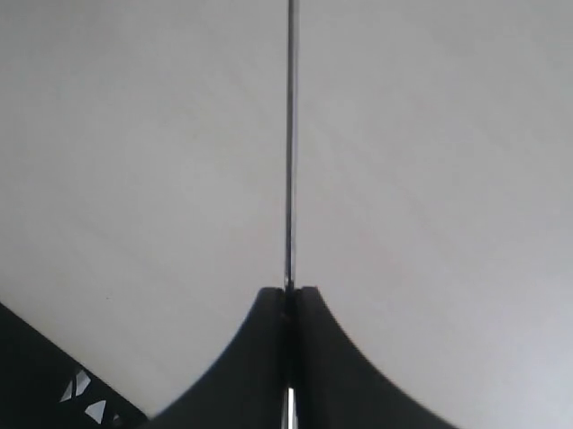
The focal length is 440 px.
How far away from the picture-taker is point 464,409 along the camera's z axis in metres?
0.280

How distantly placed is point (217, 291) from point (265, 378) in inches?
7.59

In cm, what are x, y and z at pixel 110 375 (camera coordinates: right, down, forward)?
(-10.8, 9.9, 27.9)

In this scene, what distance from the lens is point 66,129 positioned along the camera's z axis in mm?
243

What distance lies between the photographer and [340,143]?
0.240 m

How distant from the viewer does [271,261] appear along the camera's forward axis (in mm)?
258

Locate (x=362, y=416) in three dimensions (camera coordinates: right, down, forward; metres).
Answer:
(0.011, 0.028, 0.064)

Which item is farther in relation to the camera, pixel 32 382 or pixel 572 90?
pixel 32 382

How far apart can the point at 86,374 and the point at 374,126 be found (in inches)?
9.02

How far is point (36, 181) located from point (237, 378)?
224 mm

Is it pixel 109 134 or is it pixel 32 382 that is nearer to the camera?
pixel 109 134

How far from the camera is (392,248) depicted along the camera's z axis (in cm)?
25.4

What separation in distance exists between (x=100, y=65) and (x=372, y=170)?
15.6cm

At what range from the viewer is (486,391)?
27.7 centimetres

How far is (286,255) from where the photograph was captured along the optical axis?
257mm

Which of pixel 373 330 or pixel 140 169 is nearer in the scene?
pixel 140 169

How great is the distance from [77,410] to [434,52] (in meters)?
0.298

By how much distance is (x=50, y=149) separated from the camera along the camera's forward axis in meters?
0.246

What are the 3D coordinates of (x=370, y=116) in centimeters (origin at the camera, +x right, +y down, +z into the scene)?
(4.5, -5.3, 23.6)

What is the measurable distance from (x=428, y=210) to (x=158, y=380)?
0.192m

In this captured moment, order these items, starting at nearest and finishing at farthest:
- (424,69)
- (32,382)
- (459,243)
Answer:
(424,69) → (459,243) → (32,382)

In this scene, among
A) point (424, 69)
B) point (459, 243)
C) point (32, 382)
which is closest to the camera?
point (424, 69)

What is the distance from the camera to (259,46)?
0.750 ft
